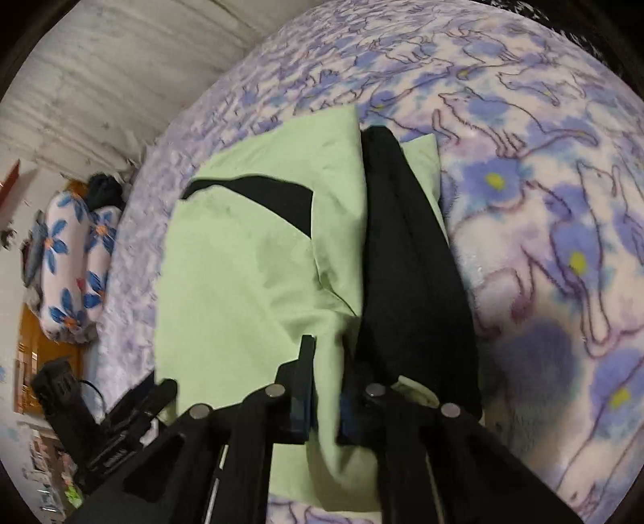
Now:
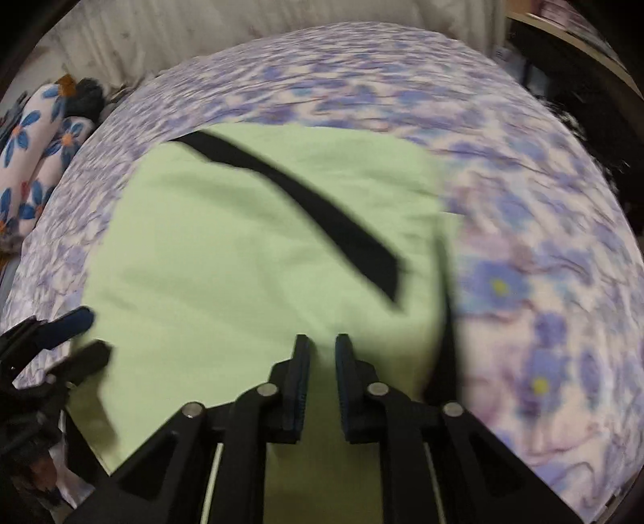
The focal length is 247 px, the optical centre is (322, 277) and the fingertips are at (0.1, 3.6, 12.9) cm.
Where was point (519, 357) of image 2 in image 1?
[540, 239]
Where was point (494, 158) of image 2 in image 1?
[457, 72]
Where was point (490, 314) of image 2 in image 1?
[491, 207]
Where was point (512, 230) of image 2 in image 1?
[493, 125]
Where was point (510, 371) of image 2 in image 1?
[536, 255]
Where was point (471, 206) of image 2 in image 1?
[446, 122]
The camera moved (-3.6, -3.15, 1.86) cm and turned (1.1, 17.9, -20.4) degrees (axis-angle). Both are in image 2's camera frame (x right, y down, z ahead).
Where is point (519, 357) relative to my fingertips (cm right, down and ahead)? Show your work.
In image 1: (540, 239)
Lens distortion: too large to triangulate
Estimated depth ~ 11.3 cm
Right of the camera ~ 12.4 cm
Down from the camera ~ 5.0 cm
From the fingertips = (right, down, depth) - fingertips = (12.4, 5.0, 11.3) - (0.1, 3.6, 12.9) = (12.3, 1.4, -1.6) cm
If I closed now, would that point be between the fingertips? no
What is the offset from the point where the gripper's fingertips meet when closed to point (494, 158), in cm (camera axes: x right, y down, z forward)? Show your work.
In image 1: (457, 72)
Lens distortion: too large to triangulate
Estimated depth ~ 19.7 cm
Right of the camera ~ 18.7 cm
Down from the camera ~ -13.0 cm
From the fingertips = (right, down, depth) - fingertips = (18.7, -13.0, 19.7) - (0.1, 3.6, 12.9) = (18.6, -16.6, 6.8) cm
If I closed now, would that point be between the fingertips? no
